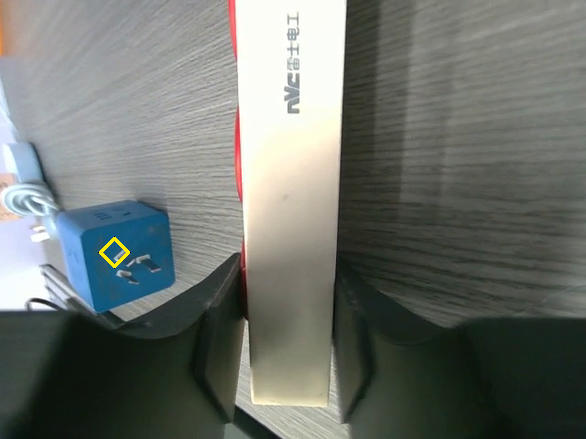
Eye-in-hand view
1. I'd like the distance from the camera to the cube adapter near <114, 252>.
237 mm
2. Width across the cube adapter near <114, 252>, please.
75 mm
